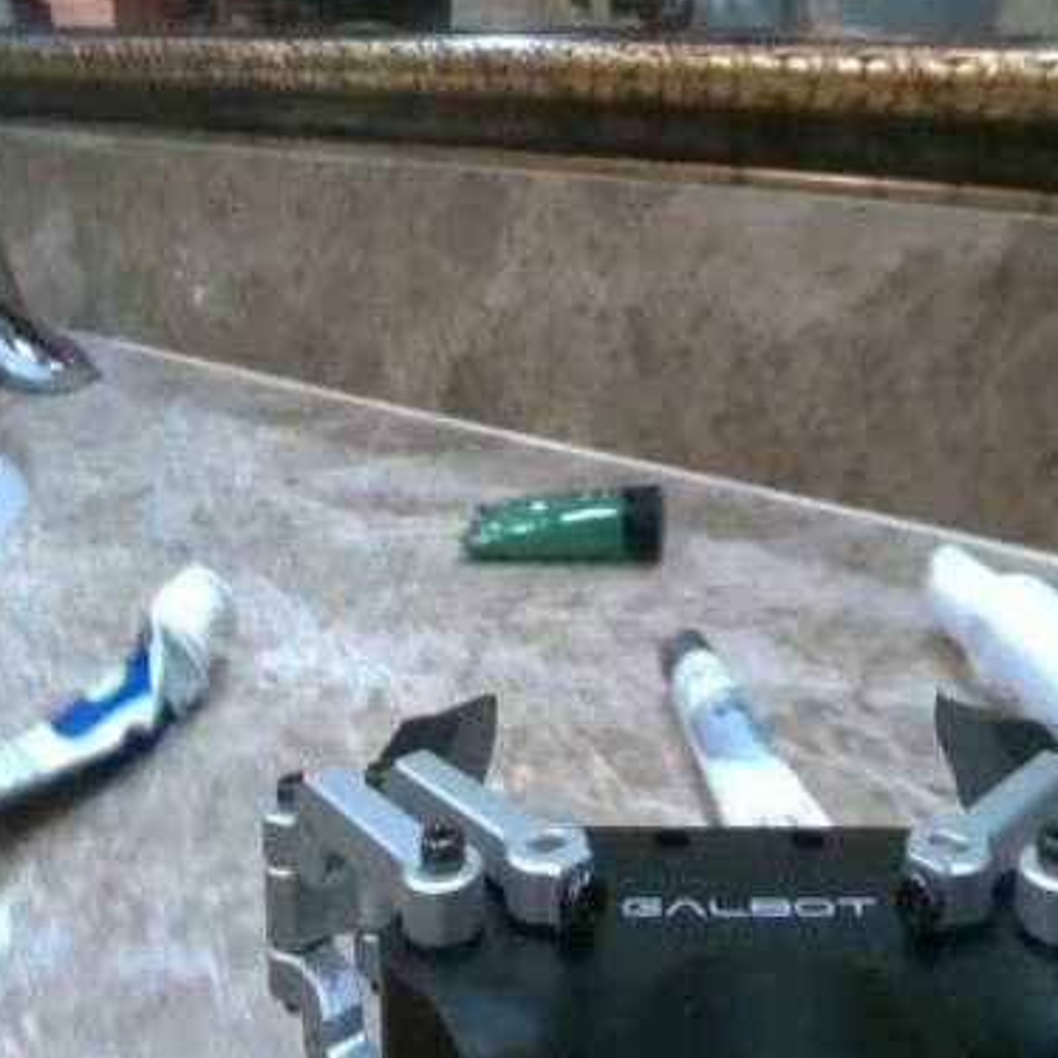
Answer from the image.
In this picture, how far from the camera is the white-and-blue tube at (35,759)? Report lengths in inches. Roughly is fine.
Depth: 13 inches.
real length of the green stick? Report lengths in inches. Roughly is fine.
4 inches or so.
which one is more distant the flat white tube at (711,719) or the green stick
The green stick, by depth.
